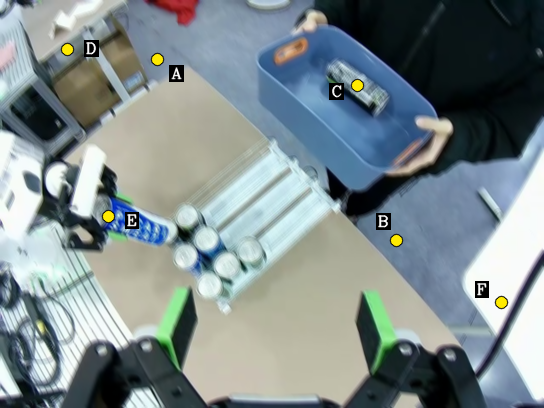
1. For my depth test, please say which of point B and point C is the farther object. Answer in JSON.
{"estimate": "point B"}
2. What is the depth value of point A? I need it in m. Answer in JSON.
{"estimate_m": 2.048}
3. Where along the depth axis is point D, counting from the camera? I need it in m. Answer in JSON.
{"estimate_m": 1.627}
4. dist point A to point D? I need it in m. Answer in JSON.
{"estimate_m": 0.724}
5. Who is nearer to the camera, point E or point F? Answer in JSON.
{"estimate": "point E"}
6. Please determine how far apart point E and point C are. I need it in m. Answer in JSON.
{"estimate_m": 0.462}
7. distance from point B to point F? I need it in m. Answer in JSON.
{"estimate_m": 1.019}
